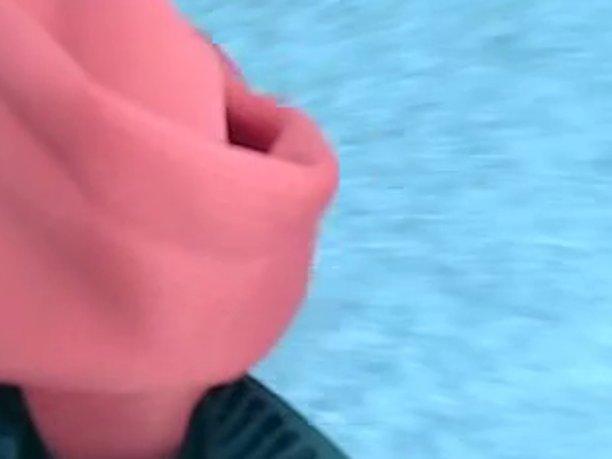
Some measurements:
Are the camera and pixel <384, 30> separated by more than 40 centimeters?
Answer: no
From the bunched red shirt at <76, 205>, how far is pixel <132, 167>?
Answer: 0.9 centimeters
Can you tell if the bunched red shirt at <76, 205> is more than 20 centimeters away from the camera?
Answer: no
